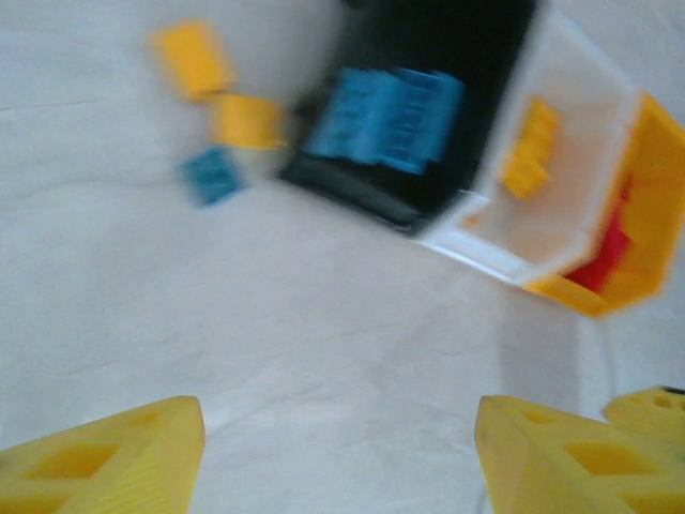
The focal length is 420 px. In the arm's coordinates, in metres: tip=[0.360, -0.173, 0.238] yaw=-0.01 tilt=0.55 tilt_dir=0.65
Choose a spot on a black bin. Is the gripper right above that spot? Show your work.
Black bin: pixel (454, 43)
Going straight down, the gripper lands at: (197, 275)
Error right in the image ≈ 0.187 m
Error up in the image ≈ 0.167 m
Image right, in the arm's axes = (cos(yaw), sin(yaw)) = (cos(-0.01), sin(-0.01)) = (1.000, -0.010)
Image up, in the arm's axes = (-sin(yaw), cos(yaw)) = (0.010, 1.000)
Move = error right × image right + error up × image up = 0.187 × (1.000, -0.010) + 0.167 × (0.010, 1.000) = (0.189, 0.165) m
Goal = tip + move = (0.360, -0.173) + (0.189, 0.165) = (0.549, -0.008) m
Distance to move = √(0.189² + 0.165²) = 0.251 m
Lined up (within 0.02 m)? 0.251 ≥ 0.02, so no
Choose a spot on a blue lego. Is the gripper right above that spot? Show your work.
Blue lego: pixel (211, 176)
Going straight down, the gripper lands at: (197, 275)
Error right in the image ≈ 0.008 m
Error up in the image ≈ 0.066 m
Image right, in the arm's axes = (cos(yaw), sin(yaw)) = (cos(-0.01), sin(-0.01)) = (1.000, -0.010)
Image up, in the arm's axes = (-sin(yaw), cos(yaw)) = (0.010, 1.000)
Move = error right × image right + error up × image up = 0.008 × (1.000, -0.010) + 0.066 × (0.010, 1.000) = (0.009, 0.066) m
Goal = tip + move = (0.360, -0.173) + (0.009, 0.066) = (0.369, -0.107) m
Distance to move = √(0.009² + 0.066²) = 0.067 m
Lined up (within 0.02 m)? 0.067 ≥ 0.02, so no
